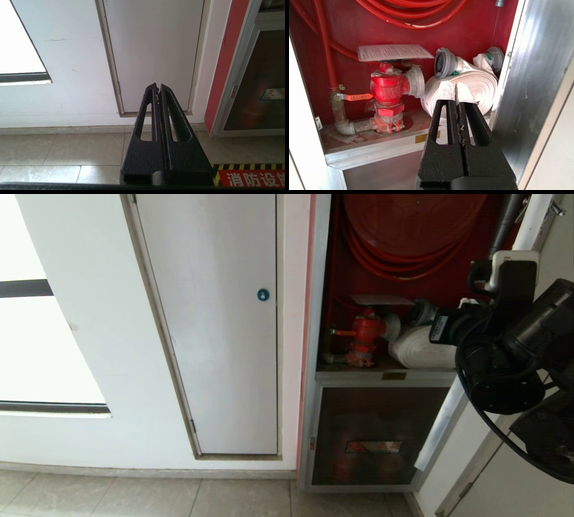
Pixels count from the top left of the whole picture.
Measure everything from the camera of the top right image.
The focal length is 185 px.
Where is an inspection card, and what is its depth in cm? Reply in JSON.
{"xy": [395, 52], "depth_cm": 53.4}
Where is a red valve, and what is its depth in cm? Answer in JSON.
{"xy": [388, 87], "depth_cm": 55.5}
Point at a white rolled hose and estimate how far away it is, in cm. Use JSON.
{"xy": [480, 87], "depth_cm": 70.7}
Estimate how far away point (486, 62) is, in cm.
71.8
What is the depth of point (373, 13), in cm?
51.0
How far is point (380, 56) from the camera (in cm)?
49.3
